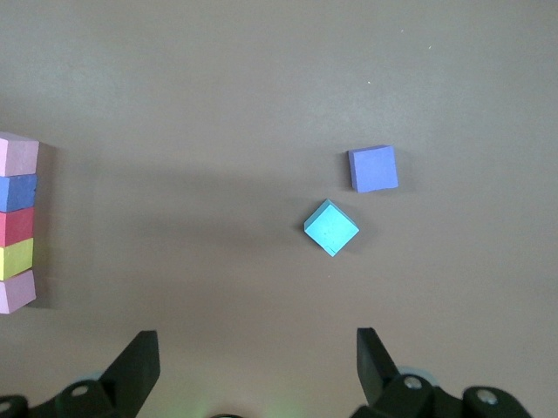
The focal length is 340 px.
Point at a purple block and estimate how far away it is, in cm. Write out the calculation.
Pixel: (372, 165)
Edge pixels: (350, 171), (395, 165)
Apparent size = sqrt((395 - 350)^2 + (171 - 165)^2) = 45 px
Physical size ≈ 6.5 cm
Distance from the camera = focal length * physical size / apparent size = 340 * 6.5 / 45 = 49.1 cm
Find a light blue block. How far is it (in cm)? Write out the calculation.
Pixel: (328, 226)
Edge pixels: (316, 241), (344, 213)
Apparent size = sqrt((344 - 316)^2 + (241 - 213)^2) = 40 px
Physical size ≈ 6.1 cm
Distance from the camera = focal length * physical size / apparent size = 340 * 6.1 / 40 = 51.9 cm
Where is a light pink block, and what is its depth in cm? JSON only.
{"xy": [16, 289], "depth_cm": 59.0}
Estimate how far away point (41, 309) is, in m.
0.641
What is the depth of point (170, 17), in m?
0.526
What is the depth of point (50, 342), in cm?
65.2
